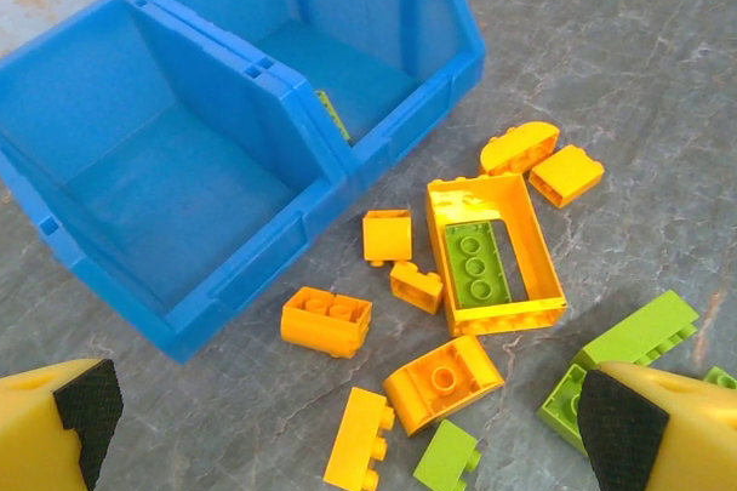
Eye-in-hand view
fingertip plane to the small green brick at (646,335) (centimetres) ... 13.1
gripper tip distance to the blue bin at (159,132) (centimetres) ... 38.8
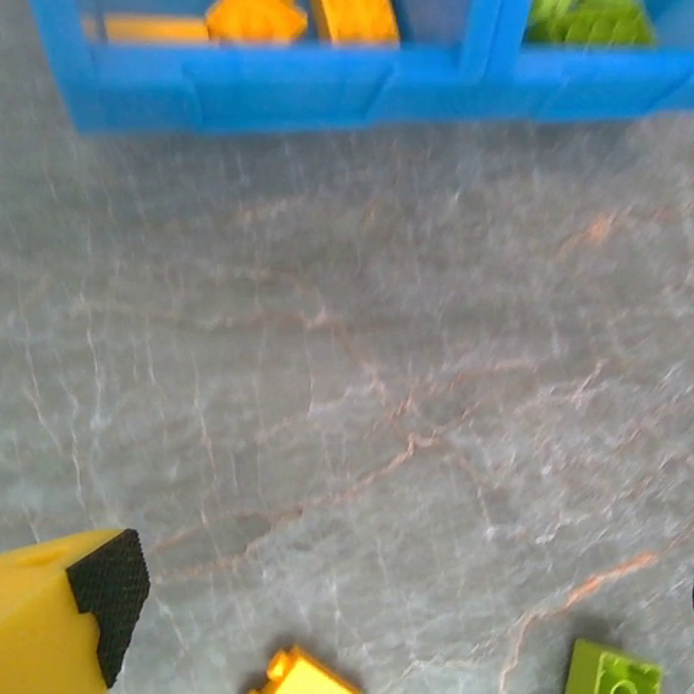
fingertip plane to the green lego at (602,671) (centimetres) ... 8.8
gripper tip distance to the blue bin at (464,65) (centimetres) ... 19.2
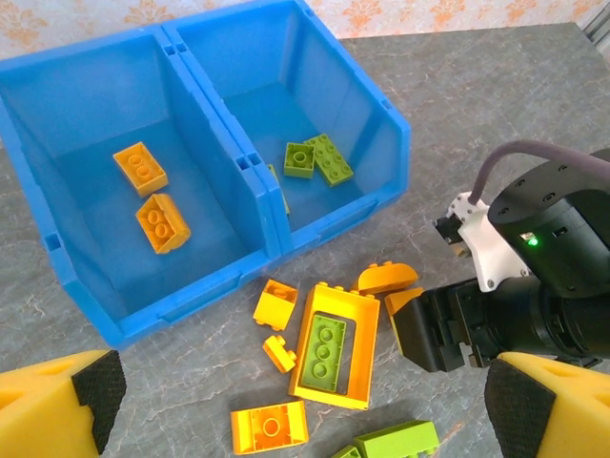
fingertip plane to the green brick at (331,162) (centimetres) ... 35.4
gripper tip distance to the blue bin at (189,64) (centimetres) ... 31.6
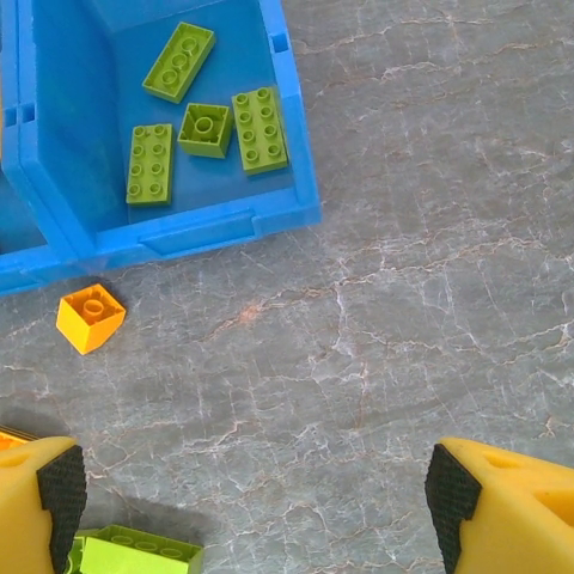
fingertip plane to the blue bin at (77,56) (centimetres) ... 28.1
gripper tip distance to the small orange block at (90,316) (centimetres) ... 25.0
